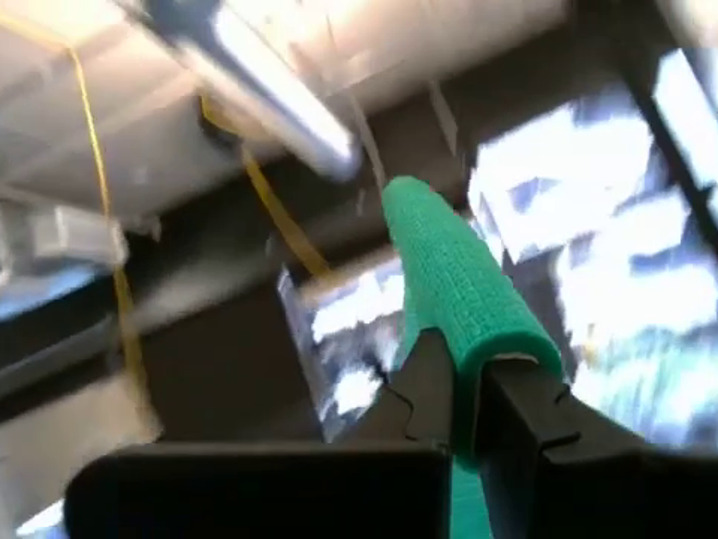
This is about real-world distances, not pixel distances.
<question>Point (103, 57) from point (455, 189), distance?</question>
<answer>2.22 m</answer>
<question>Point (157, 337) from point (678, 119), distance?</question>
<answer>4.11 m</answer>
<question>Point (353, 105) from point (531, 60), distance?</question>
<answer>1.30 m</answer>
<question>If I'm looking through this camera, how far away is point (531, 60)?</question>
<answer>3.31 m</answer>
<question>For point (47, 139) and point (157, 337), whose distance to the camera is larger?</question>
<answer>point (157, 337)</answer>
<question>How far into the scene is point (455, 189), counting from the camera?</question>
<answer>3.41 m</answer>
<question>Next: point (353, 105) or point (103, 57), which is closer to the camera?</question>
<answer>point (103, 57)</answer>
